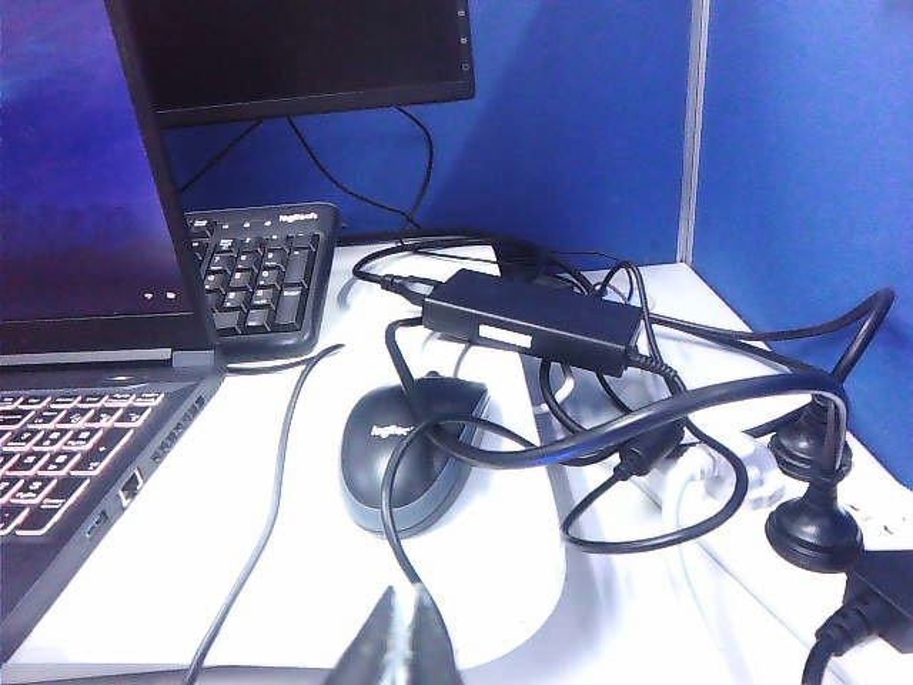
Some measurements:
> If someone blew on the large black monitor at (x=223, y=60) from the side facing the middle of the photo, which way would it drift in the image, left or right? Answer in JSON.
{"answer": "left"}
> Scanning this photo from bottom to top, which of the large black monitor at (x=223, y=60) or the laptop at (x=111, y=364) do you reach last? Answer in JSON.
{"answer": "the large black monitor"}
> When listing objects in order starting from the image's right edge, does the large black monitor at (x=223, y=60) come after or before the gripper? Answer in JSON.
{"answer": "after"}
